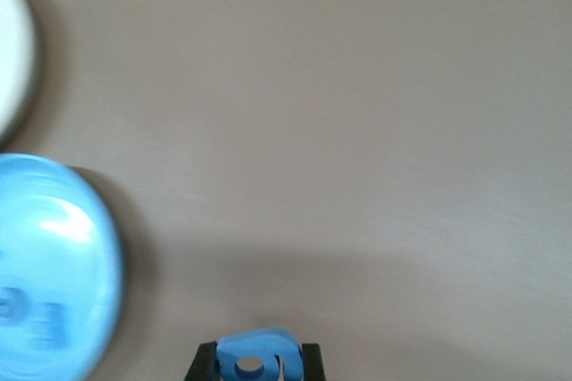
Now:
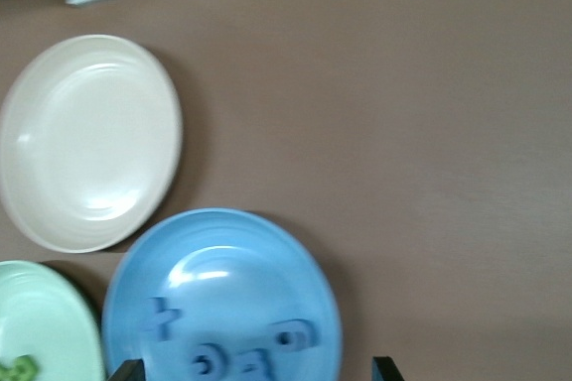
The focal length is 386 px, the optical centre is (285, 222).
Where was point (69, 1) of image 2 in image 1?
out of view
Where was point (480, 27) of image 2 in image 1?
[278, 10]
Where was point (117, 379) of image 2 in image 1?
on the gripper
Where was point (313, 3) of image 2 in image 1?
out of view
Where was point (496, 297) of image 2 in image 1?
[231, 283]
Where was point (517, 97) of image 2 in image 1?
[295, 88]
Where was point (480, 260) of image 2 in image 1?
[225, 244]
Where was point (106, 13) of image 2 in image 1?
out of view
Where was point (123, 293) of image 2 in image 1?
out of view
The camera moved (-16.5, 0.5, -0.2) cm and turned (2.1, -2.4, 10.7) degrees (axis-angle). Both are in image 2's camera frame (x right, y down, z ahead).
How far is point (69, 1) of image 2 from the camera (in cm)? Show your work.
In image 1: out of view, so can't triangulate
Depth by eye ≈ 38.3 cm
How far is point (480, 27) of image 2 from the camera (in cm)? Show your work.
In image 1: (278, 10)
Lens distortion: small
Corrected for the turn = (278, 10) rotated by (-2.1, 2.4, -10.7) degrees = (257, 32)
Parallax in x = 257 − 480 = -223 px
Pixels from centre = 257 − 285 = -28 px
Depth = (focal length × move right − pixels from centre × move ahead) ÷ parallax = (386 × (-16.5) − (-28) × (-0.2)) ÷ (-223) = (-6369 − 5.6) ÷ (-223) = -6374.6 ÷ (-223) = 28.6 cm
